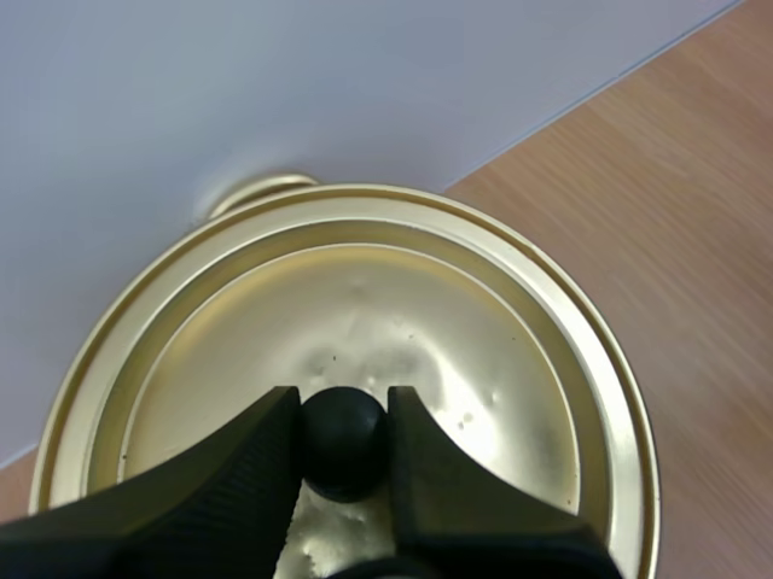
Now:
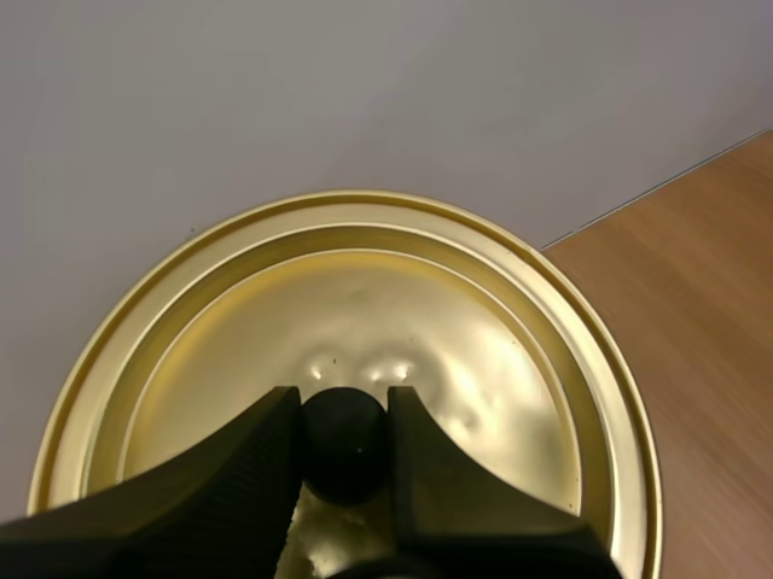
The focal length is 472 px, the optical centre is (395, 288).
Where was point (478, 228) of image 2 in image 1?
moved
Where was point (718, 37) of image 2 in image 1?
out of view
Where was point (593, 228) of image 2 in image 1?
[649, 72]
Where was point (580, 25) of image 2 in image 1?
out of view
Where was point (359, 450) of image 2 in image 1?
moved
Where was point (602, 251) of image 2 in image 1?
[663, 102]
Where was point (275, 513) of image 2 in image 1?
on the gripper
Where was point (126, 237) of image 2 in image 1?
out of view
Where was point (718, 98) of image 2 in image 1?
out of view
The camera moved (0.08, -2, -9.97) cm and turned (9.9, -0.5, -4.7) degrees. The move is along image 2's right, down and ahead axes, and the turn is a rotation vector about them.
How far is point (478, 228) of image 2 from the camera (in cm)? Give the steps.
In image 1: it moved, so can't triangulate
Depth by eye ≈ 15.4 cm
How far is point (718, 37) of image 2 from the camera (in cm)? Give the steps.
In image 1: out of view, so can't triangulate
Depth by eye ≈ 30.6 cm
